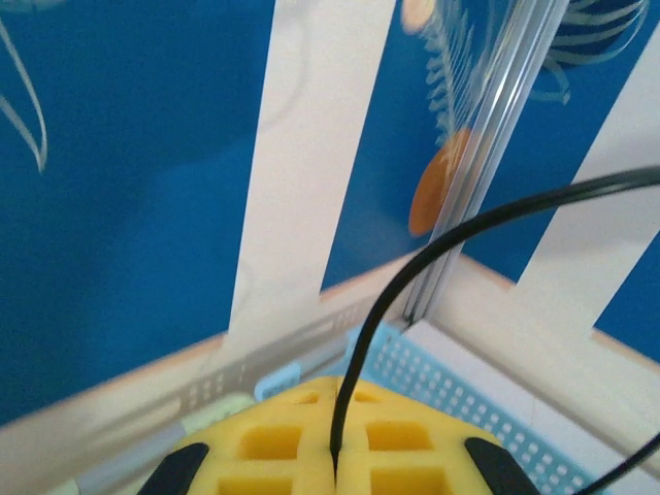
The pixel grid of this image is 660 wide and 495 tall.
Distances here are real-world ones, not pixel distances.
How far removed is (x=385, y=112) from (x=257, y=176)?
0.509 ft

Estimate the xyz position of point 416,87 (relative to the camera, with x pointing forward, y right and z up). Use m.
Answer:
(0.411, 0.087, 0.162)

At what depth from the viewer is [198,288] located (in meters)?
0.326

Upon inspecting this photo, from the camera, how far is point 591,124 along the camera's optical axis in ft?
1.640

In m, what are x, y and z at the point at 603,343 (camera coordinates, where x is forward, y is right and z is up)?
(0.540, 0.367, -0.130)

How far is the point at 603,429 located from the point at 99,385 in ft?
2.063

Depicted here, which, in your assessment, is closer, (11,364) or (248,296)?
(11,364)

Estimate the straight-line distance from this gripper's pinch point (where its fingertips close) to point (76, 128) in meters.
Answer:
0.198

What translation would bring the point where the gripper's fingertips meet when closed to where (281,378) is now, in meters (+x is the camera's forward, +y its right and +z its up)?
(0.308, -0.051, -0.096)

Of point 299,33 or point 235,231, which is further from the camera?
point 235,231

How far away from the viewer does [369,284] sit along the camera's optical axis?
55.9cm

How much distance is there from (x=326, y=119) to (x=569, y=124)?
0.362 meters

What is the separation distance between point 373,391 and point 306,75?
0.268 metres

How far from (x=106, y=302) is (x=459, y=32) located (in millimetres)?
412

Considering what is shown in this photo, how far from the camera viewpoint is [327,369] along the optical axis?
1.538 feet

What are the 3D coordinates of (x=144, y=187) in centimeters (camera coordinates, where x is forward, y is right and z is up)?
(25.0, -11.5, 3.7)

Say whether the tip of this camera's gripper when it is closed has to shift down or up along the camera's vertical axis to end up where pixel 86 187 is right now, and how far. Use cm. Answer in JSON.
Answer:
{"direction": "up", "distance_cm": 6.8}

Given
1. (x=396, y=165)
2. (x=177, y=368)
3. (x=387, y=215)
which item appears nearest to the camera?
(x=177, y=368)

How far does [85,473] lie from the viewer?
0.286 meters

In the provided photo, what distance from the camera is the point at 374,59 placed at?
345 mm

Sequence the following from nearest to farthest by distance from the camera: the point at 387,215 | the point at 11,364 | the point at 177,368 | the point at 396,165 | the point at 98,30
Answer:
1. the point at 98,30
2. the point at 11,364
3. the point at 177,368
4. the point at 396,165
5. the point at 387,215

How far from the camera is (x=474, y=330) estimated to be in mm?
662

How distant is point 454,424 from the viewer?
2.72 inches

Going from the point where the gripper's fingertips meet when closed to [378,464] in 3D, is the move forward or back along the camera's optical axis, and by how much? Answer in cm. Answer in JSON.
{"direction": "back", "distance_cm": 3.5}

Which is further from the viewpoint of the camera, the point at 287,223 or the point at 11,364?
the point at 287,223

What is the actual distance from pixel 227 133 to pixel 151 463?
0.864 ft

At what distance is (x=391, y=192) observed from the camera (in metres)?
0.477
